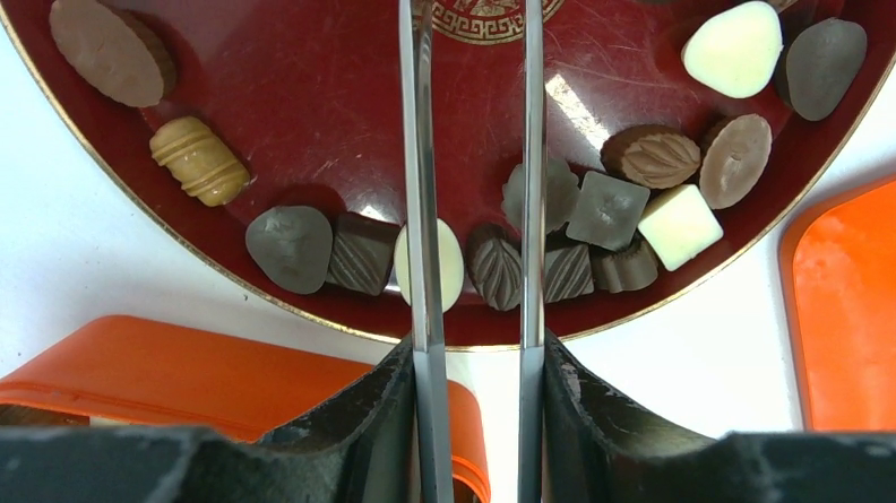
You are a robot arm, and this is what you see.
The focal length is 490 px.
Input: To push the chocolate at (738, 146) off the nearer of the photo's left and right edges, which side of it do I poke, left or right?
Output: left
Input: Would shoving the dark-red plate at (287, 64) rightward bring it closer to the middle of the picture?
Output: yes
